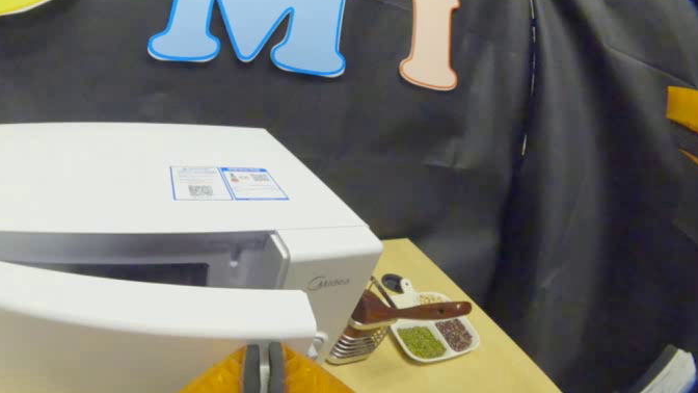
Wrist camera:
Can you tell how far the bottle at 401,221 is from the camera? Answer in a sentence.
There isn't a bottle in this view.
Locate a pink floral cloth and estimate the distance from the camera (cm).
I don't see a pink floral cloth.
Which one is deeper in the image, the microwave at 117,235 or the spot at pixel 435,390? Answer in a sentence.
Given the spot at pixel 435,390 and the microwave at 117,235, the farther one from the lens is the spot at pixel 435,390.
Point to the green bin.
I don't see any green bin in this image.
